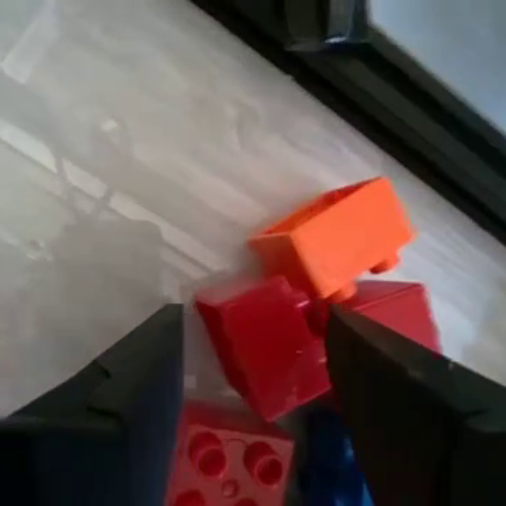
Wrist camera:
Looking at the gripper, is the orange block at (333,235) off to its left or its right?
right
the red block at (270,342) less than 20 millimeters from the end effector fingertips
yes
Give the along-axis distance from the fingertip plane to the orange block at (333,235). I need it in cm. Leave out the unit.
1.4
